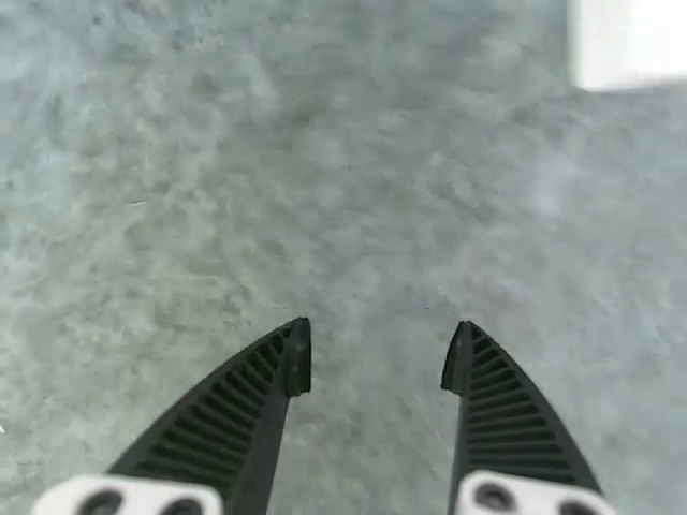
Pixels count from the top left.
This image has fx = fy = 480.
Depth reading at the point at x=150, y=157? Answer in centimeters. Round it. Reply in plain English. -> Depth: 15 centimetres.
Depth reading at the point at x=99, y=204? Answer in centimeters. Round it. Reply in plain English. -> Depth: 15 centimetres.
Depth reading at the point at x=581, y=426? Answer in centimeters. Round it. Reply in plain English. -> Depth: 16 centimetres.
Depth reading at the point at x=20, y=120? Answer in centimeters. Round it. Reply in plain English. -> Depth: 14 centimetres.
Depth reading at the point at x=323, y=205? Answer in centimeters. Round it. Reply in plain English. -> Depth: 15 centimetres.
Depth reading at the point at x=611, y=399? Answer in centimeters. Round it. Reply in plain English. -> Depth: 16 centimetres.
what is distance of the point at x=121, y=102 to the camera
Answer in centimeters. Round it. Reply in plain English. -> About 14 centimetres.
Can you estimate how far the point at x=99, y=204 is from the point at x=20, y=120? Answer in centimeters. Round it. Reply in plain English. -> About 3 centimetres.
